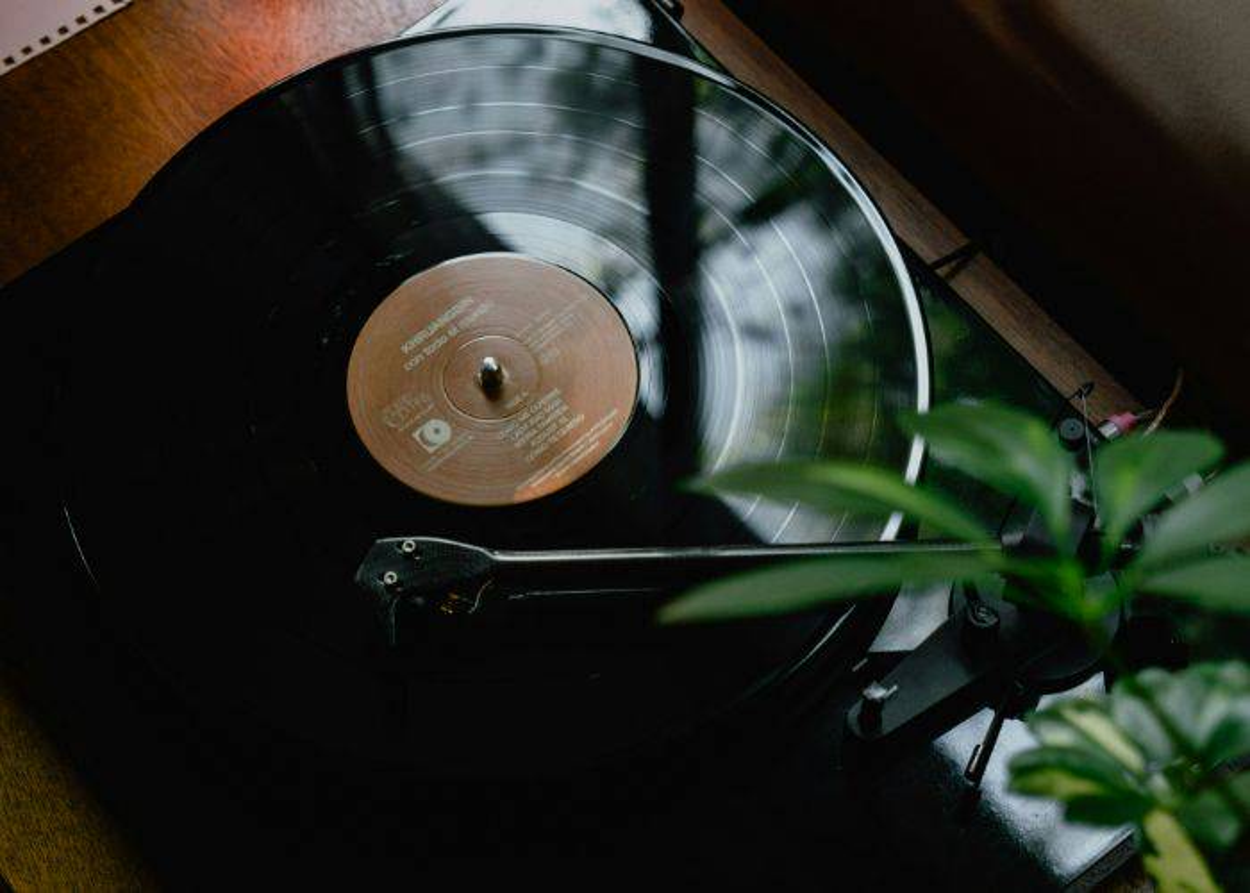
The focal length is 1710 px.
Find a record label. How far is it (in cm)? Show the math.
Pixel: (491, 379)
Endpoints: (349, 397), (634, 361)
Apparent size = √((634 - 349)² + (397 - 361)²) = 287 px
Actual size ≈ 10.6 cm
Depth = focal length × actual size / apparent size = 1710 × 10.6 / 287 = 63.2 cm
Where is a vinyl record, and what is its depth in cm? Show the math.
Pixel: (390, 415)
Endpoints: (68, 515), (890, 243)
Apparent size = √((890 - 68)² + (515 - 243)²) = 866 px
Actual size ≈ 30.4 cm
Depth = focal length × actual size / apparent size = 1710 × 30.4 / 866 = 60.0 cm
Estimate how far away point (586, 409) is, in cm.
62.6
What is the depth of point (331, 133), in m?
0.617
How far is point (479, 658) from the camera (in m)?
0.552
